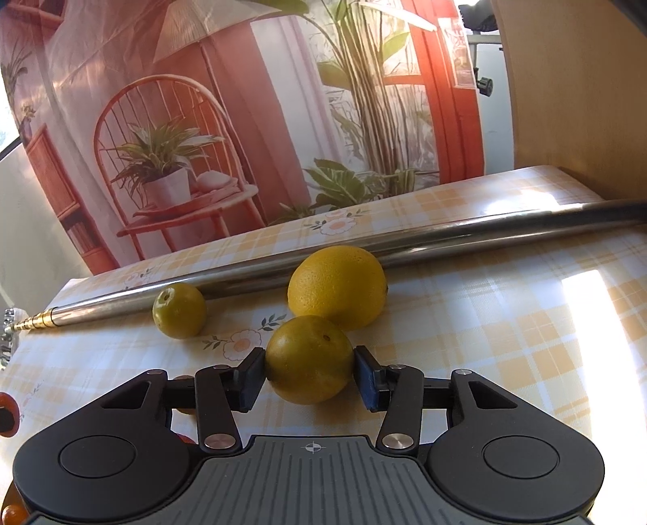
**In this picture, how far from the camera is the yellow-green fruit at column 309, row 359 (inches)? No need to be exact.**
Depth: 5 inches.

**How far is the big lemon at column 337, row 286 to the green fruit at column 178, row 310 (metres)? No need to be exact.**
~0.13 metres

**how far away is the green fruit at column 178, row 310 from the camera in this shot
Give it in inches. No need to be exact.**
About 9 inches from the camera.

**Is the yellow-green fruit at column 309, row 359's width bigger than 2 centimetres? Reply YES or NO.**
YES

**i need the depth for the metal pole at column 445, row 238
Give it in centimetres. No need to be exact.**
The depth is 21 centimetres.

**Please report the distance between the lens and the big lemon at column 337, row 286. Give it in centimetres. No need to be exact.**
17 centimetres from the camera.

